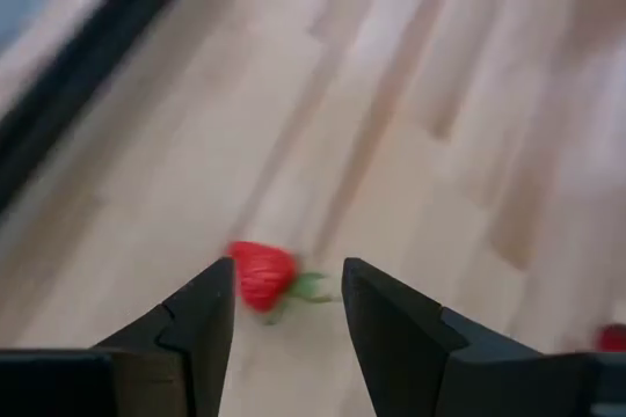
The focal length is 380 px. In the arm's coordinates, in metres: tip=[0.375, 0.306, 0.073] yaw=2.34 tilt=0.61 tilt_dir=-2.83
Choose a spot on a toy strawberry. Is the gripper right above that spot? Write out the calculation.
Toy strawberry: pixel (262, 275)
Spot straight below the gripper: (240, 280)
Gap right in the picture ≈ 0.010 m
Gap up in the picture ≈ 0.003 m
Picture right, in the arm's axes = (cos(yaw), sin(yaw)) = (cos(2.34), sin(2.34)) = (-0.696, 0.718)
Picture up, in the arm's axes = (-sin(yaw), cos(yaw)) = (-0.718, -0.696)
Move = gap right × picture right + gap up × picture up = 0.010 × (-0.696, 0.718) + 0.003 × (-0.718, -0.696) = (-0.009, 0.005) m
Target = tip + move = (0.375, 0.306) + (-0.009, 0.005) = (0.366, 0.311) m
Distance to move = √((-0.009)² + 0.005²) = 0.010 m
Lined up (within 0.02 m)? 0.010 < 0.02, so yes
